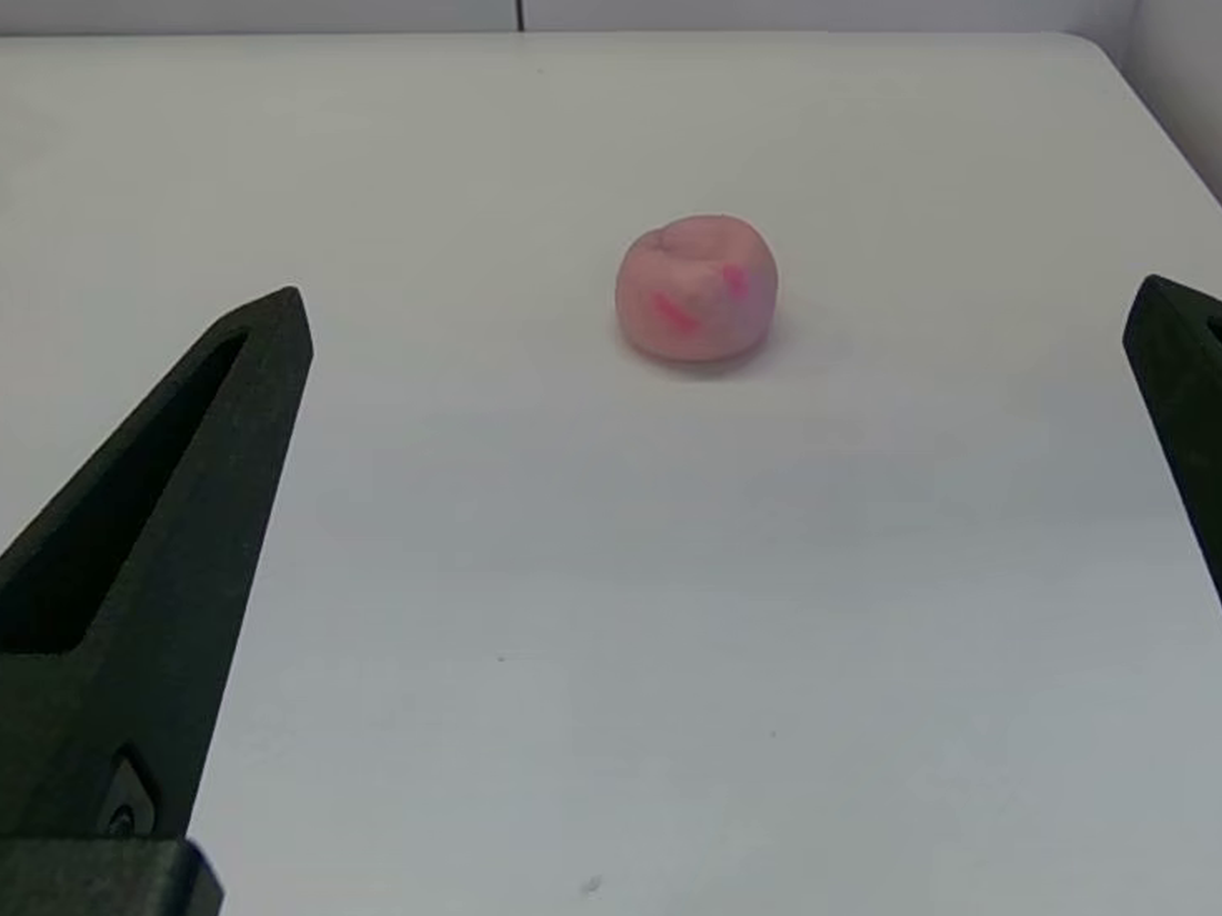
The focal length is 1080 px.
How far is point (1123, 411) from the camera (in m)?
0.40
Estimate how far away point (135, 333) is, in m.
0.45
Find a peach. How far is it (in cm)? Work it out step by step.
Position in the image: (697, 285)
Opposite edges: (614, 291), (777, 291)
Size in pixels = 777 - 614 = 163 px
Physical size ≈ 6.2 cm
Distance = focal length × physical size / size in pixels = 1080 × 6.2 / 163 = 41.1 cm
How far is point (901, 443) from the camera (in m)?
0.39
